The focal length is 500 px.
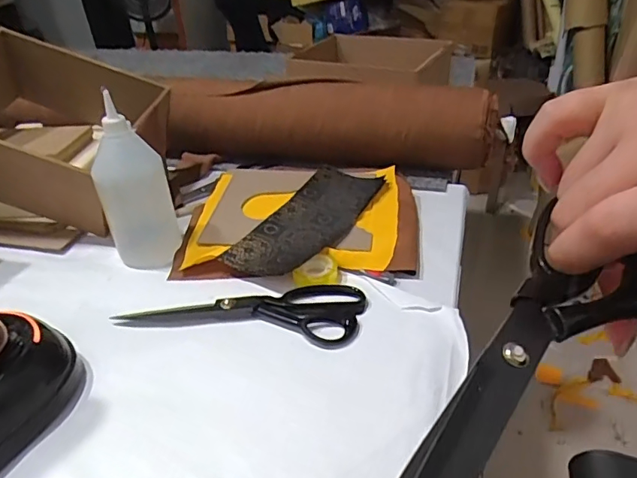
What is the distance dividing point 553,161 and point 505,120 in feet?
1.622

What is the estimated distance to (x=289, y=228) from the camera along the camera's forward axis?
0.621m

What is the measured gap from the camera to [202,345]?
48.3 centimetres

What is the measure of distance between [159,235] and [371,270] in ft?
0.832

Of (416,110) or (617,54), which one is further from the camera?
(617,54)

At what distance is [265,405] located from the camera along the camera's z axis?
41.9 centimetres

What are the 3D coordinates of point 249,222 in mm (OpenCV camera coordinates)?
(-87, -20, 635)

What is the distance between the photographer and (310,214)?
647mm

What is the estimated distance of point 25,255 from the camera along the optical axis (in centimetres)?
63.7

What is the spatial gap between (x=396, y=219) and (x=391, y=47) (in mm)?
523

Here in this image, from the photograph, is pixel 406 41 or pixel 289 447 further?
pixel 406 41

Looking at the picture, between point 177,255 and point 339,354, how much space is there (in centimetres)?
25.5

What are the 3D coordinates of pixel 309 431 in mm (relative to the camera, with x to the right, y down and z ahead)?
(-7, 153, 400)

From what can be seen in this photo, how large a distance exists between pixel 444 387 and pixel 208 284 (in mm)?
280

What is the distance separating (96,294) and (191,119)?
1.170 feet

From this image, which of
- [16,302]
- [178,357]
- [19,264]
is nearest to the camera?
[178,357]

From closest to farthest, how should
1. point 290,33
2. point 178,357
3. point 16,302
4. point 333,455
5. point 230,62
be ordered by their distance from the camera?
point 333,455 < point 178,357 < point 16,302 < point 230,62 < point 290,33

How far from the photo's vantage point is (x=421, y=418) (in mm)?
402

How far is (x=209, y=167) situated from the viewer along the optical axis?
797 millimetres

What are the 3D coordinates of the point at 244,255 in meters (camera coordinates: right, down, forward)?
(-0.085, 0.019, 0.578)

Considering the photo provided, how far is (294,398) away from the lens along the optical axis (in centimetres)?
42.5

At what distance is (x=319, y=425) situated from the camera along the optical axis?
0.403 metres

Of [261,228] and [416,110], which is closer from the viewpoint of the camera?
[261,228]
